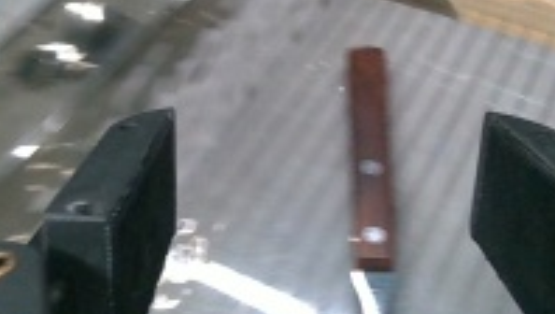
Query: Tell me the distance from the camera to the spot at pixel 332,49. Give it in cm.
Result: ~27.3 cm
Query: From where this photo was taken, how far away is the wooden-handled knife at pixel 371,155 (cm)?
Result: ~23.4 cm
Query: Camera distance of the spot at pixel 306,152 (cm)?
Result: ~24.2 cm
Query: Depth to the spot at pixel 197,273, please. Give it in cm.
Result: ~21.7 cm
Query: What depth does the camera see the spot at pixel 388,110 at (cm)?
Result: ~24.7 cm
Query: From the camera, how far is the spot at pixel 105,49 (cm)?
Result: ~22.5 cm
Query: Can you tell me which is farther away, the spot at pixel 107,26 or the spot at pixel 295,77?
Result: The spot at pixel 295,77
